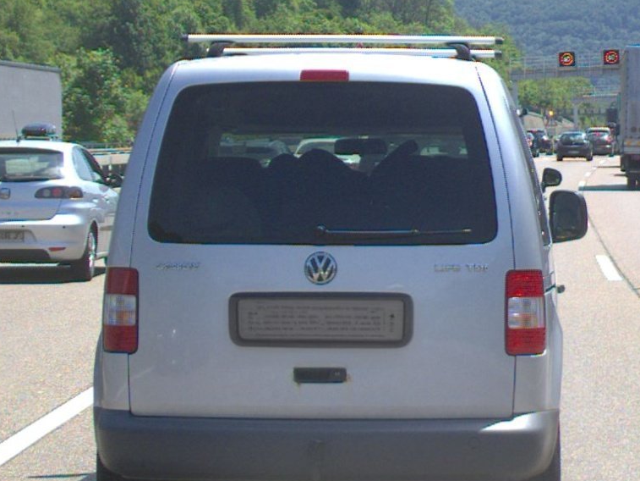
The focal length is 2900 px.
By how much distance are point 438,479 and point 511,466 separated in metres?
0.25

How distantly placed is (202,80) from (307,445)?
1.32 meters

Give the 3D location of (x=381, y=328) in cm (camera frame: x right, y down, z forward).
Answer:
(21, 30, 994)

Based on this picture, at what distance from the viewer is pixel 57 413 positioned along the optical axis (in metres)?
15.8

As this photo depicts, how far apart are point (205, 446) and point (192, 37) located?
5.42 feet

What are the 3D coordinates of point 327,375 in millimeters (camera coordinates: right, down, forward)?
(27, 458, 9924)

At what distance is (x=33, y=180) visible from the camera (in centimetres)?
2891

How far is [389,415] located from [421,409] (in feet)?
0.37

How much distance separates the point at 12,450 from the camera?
45.9 ft

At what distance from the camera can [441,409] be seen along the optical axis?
9.92 metres

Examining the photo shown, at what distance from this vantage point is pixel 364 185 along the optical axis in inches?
418

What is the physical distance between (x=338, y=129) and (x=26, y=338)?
971 cm

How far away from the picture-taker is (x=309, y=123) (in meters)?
12.0

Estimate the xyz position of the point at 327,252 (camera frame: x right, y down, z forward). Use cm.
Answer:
(3, 4, 995)

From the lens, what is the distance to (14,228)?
28823 mm

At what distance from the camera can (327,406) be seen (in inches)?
391

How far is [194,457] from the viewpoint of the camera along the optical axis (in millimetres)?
9978
